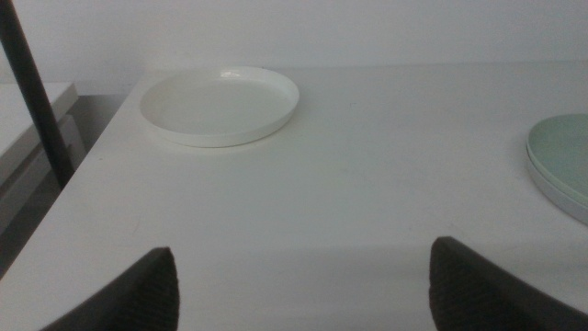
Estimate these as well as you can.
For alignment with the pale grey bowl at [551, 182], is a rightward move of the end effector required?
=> Yes.
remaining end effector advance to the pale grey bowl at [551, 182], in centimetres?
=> 21.1
